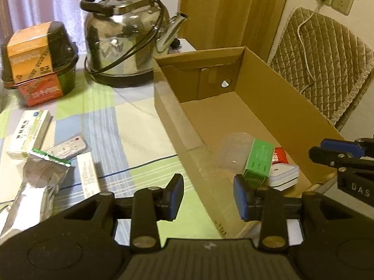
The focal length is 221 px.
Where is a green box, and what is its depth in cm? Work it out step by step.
Pixel: (258, 164)
Endpoints: (246, 160), (270, 168)
Size in pixels = √((270 − 246)² + (168 − 160)²) = 25 px
True size ≈ 3.1 cm
Depth = focal length × true size / size in pixels = 221 × 3.1 / 25 = 27.4 cm
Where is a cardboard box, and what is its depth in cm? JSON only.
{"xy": [288, 102], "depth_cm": 39.7}
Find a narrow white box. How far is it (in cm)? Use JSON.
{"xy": [88, 173], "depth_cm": 30.0}
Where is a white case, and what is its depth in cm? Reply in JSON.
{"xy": [283, 175], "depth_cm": 33.1}
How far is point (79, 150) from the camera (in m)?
0.36
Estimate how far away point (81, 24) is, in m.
1.19
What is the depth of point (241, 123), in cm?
48.2
